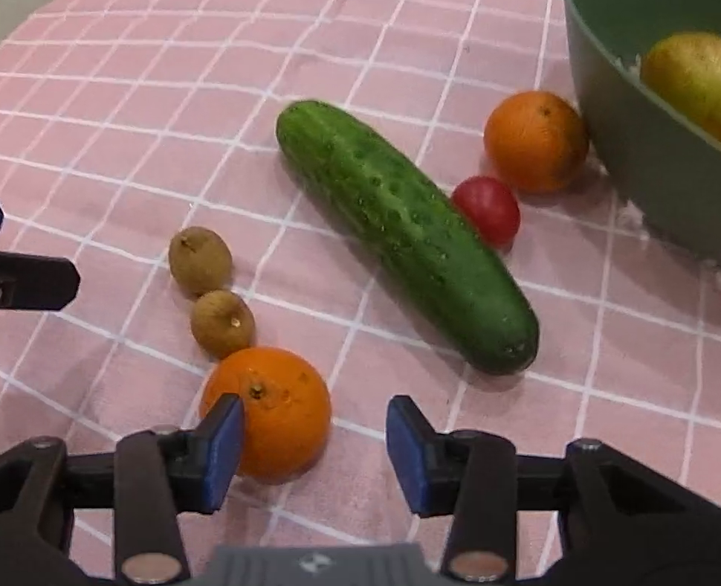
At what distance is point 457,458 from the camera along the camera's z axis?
10.1cm

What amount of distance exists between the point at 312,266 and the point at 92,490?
0.159 m

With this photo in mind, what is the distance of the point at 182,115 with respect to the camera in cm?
29.2

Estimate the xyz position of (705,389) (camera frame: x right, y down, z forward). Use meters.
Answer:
(0.140, 0.039, 0.192)

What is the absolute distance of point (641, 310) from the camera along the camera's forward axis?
8.31 inches

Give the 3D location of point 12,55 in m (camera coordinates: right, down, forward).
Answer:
(-0.284, -0.196, 0.363)

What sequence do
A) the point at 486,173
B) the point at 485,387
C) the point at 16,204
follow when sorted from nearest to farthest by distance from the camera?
the point at 485,387 < the point at 486,173 < the point at 16,204

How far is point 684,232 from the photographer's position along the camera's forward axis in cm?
20.0

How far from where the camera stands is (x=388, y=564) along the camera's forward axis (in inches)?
2.19

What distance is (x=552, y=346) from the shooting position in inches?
8.19

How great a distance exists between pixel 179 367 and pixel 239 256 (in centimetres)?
5.6

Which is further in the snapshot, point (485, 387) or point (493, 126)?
point (493, 126)

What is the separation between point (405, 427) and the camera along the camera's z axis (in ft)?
0.389

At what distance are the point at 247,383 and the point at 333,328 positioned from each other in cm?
5.5

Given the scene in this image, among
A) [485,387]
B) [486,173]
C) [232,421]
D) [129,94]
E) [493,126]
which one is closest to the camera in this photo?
[232,421]

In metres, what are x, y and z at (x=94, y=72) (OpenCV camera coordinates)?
(-0.180, -0.151, 0.328)

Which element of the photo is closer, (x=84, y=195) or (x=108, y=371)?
(x=108, y=371)

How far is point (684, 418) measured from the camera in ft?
0.616

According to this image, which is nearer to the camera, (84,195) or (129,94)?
(84,195)

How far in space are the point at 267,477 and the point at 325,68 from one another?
22.4 cm

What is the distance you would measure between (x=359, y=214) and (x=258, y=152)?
88 mm

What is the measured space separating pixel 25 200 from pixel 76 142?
0.047 metres

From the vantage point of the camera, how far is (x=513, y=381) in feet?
0.666
